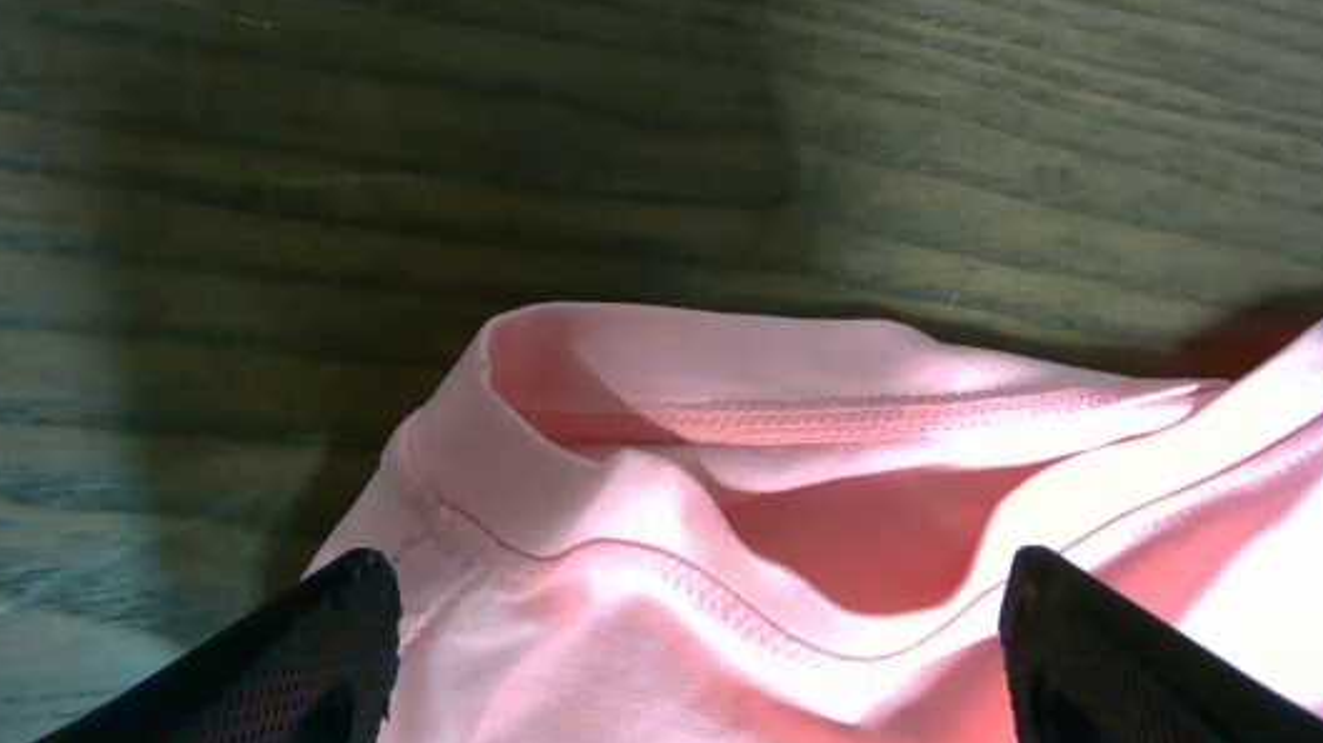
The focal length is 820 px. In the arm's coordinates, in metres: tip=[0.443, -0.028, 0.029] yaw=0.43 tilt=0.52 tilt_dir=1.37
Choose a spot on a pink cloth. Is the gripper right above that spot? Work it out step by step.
Pink cloth: at (699, 509)
Spot straight below the gripper: (625, 523)
Offset right in the picture ≈ 0.012 m
Offset up in the picture ≈ 0.001 m
Picture right, in the arm's axes = (cos(yaw), sin(yaw)) = (cos(0.43), sin(0.43)) = (0.909, 0.417)
Picture up, in the arm's axes = (-sin(yaw), cos(yaw)) = (-0.417, 0.909)
Move = offset right * picture right + offset up * picture up = 0.012 * (0.909, 0.417) + 0.001 * (-0.417, 0.909) = (0.010, 0.006) m
Target = tip + move = (0.443, -0.028) + (0.010, 0.006) = (0.453, -0.022) m
Length of the move = sqrt(0.010^2 + 0.006^2) = 0.012 m
Lined up (within 0.02 m)? 0.012 < 0.02, so yes
